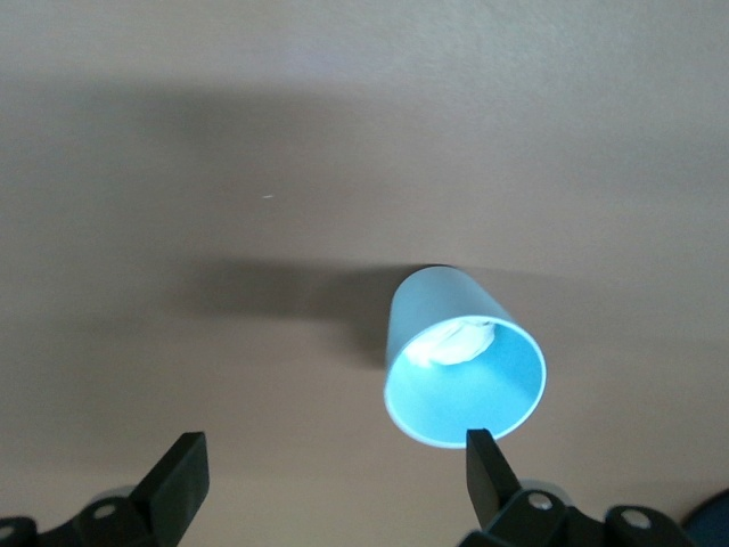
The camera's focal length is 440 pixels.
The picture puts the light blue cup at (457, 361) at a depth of 10.4 in.
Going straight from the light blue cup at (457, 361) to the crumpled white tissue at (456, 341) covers 0.6 in.
